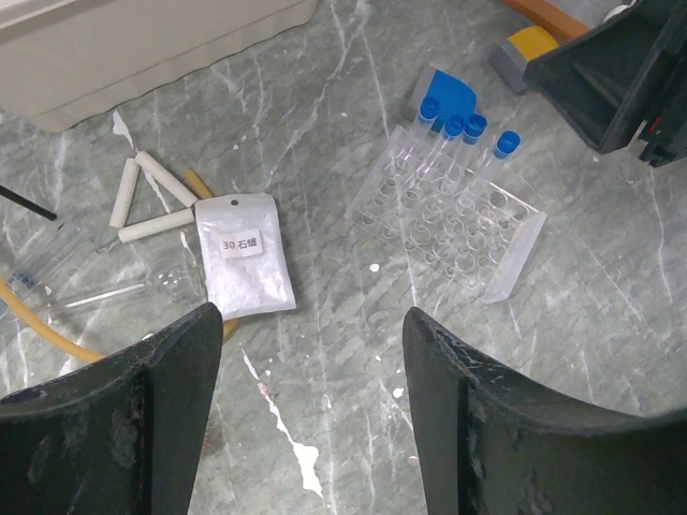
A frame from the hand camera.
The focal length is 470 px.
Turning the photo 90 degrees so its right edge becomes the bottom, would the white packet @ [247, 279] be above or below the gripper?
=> above
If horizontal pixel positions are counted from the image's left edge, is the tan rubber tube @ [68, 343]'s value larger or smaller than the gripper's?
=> smaller
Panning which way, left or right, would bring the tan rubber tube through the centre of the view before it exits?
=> left
